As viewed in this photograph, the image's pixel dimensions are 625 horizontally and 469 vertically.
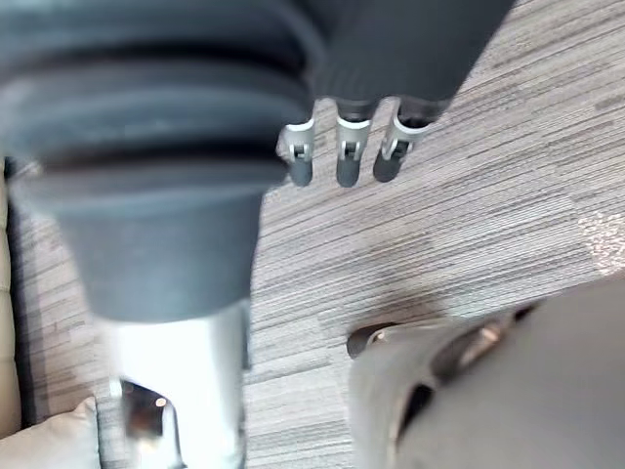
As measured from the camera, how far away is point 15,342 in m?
0.803

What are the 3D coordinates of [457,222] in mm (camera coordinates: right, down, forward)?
(267, -42, 516)

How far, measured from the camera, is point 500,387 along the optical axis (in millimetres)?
91

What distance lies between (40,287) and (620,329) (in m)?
1.087

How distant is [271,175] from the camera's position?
6.4 centimetres

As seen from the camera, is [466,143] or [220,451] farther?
[466,143]

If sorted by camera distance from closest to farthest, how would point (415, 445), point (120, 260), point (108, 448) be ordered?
point (120, 260)
point (415, 445)
point (108, 448)

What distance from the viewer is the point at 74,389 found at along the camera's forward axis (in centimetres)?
71.4

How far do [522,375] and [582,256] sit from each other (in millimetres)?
521

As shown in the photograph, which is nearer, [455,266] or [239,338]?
[239,338]

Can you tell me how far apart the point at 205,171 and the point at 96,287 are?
0.036 m

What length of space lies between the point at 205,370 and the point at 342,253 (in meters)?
0.511

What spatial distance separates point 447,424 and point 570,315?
0.054 meters

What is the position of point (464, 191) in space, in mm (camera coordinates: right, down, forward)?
(280, -95, 516)

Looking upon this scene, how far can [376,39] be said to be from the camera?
0.218ft

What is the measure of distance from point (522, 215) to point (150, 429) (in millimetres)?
581

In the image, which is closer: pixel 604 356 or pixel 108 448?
pixel 604 356

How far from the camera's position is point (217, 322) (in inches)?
2.63

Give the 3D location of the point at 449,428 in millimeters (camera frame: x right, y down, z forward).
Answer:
(49, 62, 100)

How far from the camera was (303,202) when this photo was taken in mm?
609

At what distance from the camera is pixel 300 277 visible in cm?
59.1

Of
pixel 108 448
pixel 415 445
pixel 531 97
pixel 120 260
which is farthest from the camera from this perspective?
pixel 108 448

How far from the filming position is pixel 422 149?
548 mm
